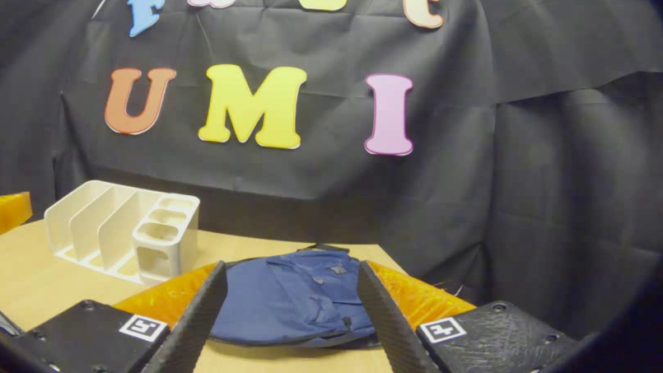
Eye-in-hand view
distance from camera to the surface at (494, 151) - 80.2 cm.
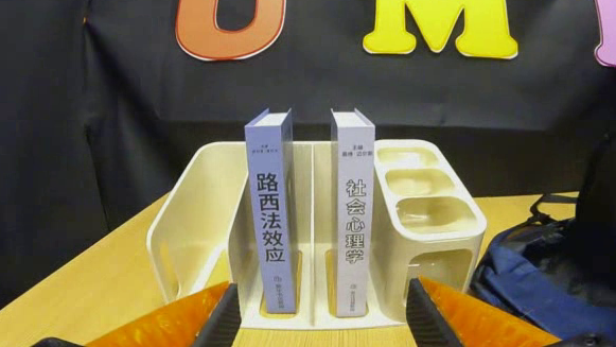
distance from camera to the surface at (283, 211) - 31.2 cm.
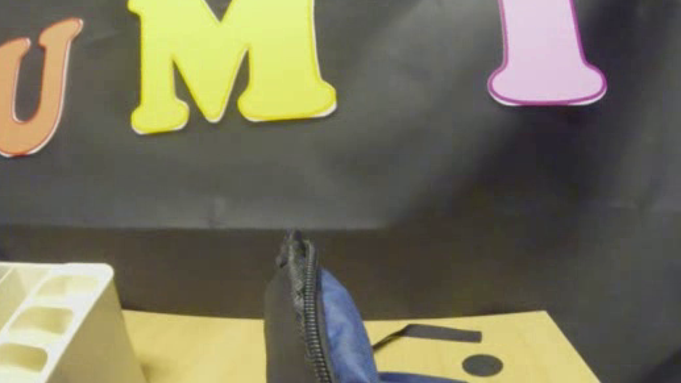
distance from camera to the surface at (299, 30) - 59.5 cm.
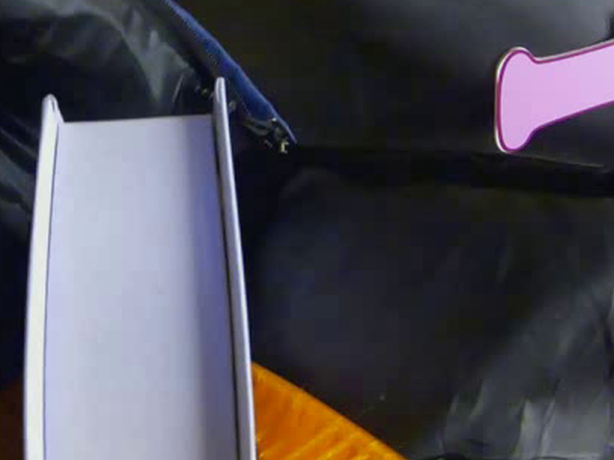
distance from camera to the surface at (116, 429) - 7.8 cm.
